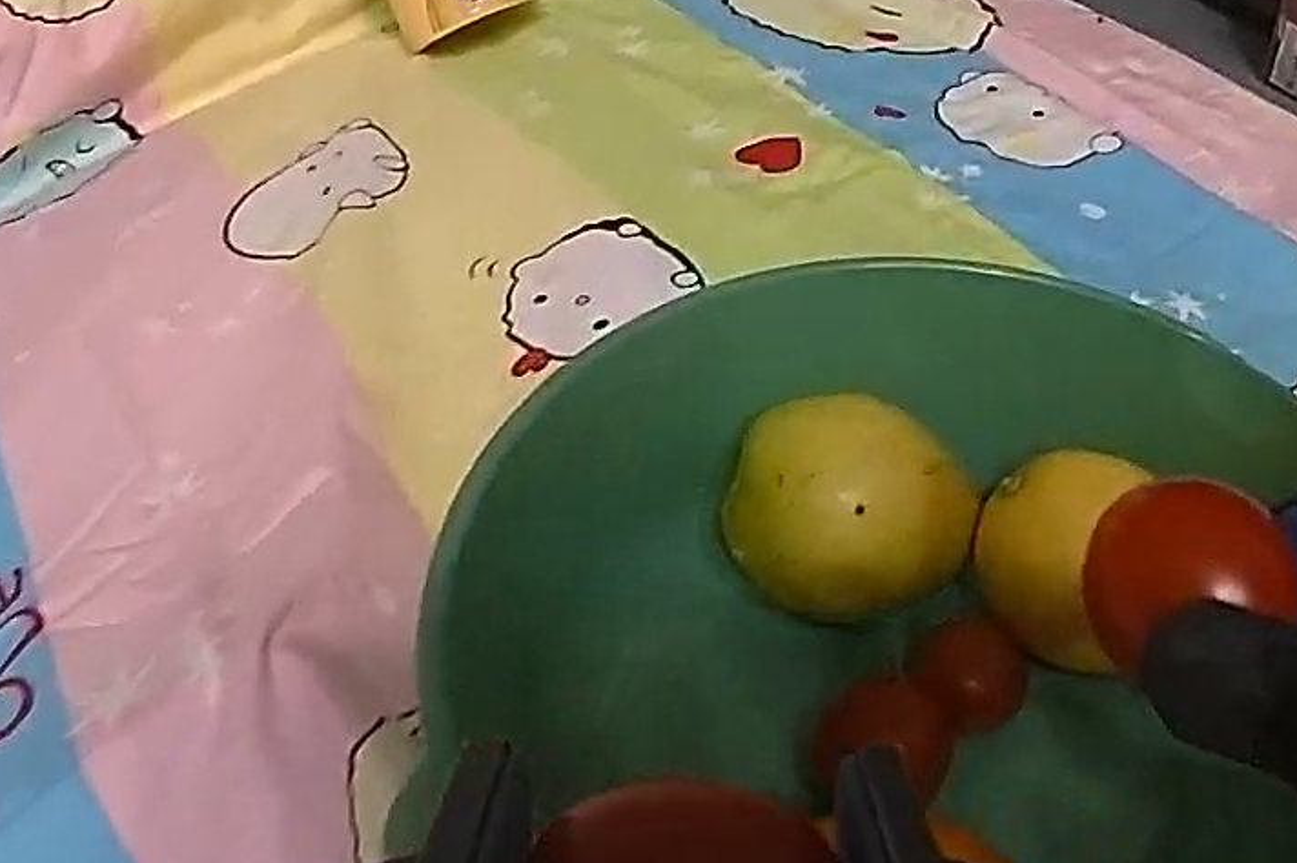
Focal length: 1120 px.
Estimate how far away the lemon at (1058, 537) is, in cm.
26.5
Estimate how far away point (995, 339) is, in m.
0.273
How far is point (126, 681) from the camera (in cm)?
25.0
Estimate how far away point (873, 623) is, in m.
0.281
